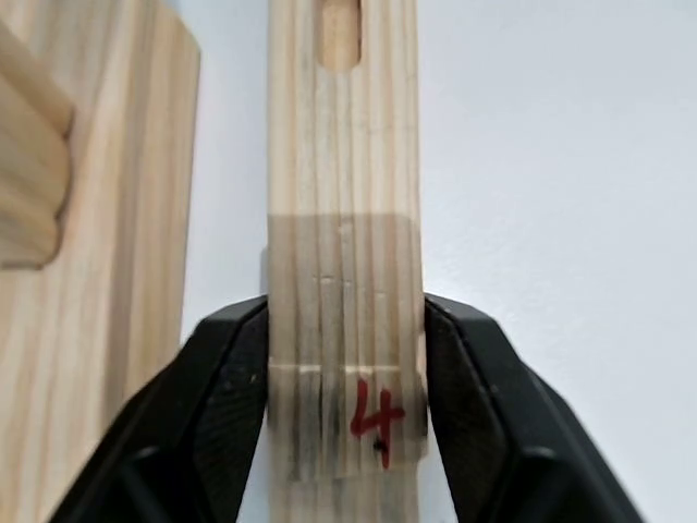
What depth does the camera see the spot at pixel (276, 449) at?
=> 8.3 cm
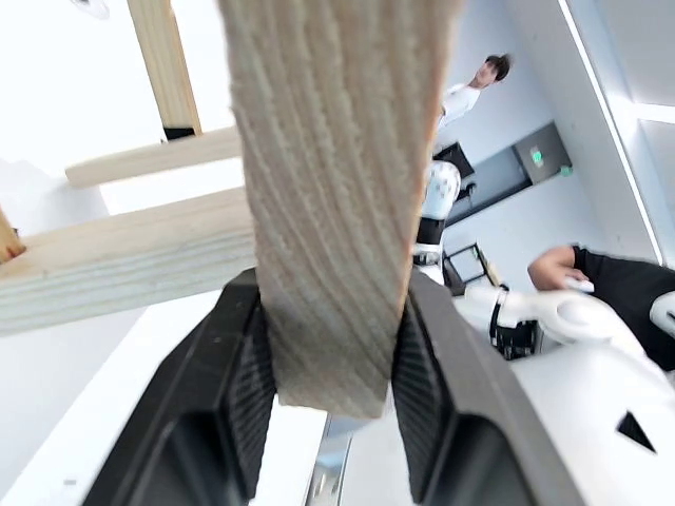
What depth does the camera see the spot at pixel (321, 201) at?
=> 6.1 cm
